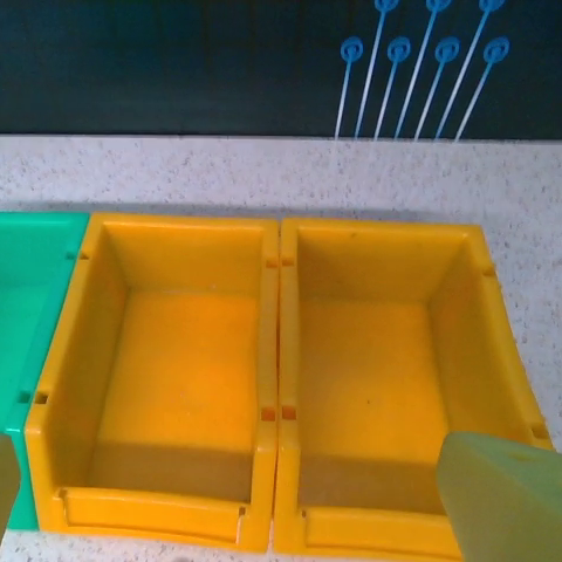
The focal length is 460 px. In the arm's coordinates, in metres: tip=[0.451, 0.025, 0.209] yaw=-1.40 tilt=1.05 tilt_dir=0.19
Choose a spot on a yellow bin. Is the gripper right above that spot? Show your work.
Yellow bin: at (151, 427)
Where the gripper would land: (241, 535)
Gap right in the picture: about -0.057 m
Gap up in the picture: about 0.066 m
Picture right, in the arm's axes = (cos(yaw), sin(yaw)) = (cos(-1.40), sin(-1.40)) = (0.170, -0.985)
Picture up, in the arm's axes = (-sin(yaw), cos(yaw)) = (0.985, 0.170)
Move = gap right * picture right + gap up * picture up = -0.057 * (0.170, -0.985) + 0.066 * (0.985, 0.170) = (0.055, 0.067) m
Goal = tip + move = (0.451, 0.025) + (0.055, 0.067) = (0.506, 0.092) m
Length of the move = sqrt(0.055^2 + 0.067^2) = 0.087 m
Lined up (within 0.02 m)? 0.087 >= 0.02, so no
